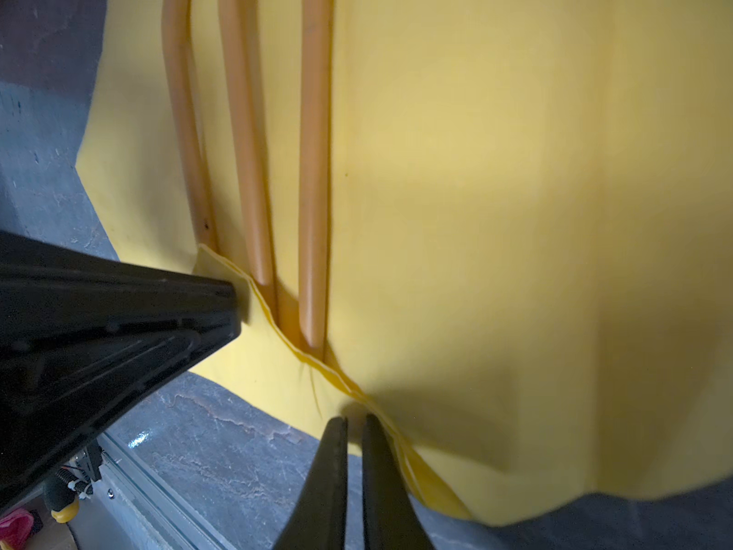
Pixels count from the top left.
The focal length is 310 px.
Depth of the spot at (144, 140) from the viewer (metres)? 0.121 metres
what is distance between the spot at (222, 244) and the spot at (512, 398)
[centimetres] 10.0 centimetres
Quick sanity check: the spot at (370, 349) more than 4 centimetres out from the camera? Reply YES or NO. YES
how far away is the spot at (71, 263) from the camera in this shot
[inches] 2.9 inches
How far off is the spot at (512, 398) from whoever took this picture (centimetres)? 7.0 centimetres
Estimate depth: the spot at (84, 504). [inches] 16.0 inches
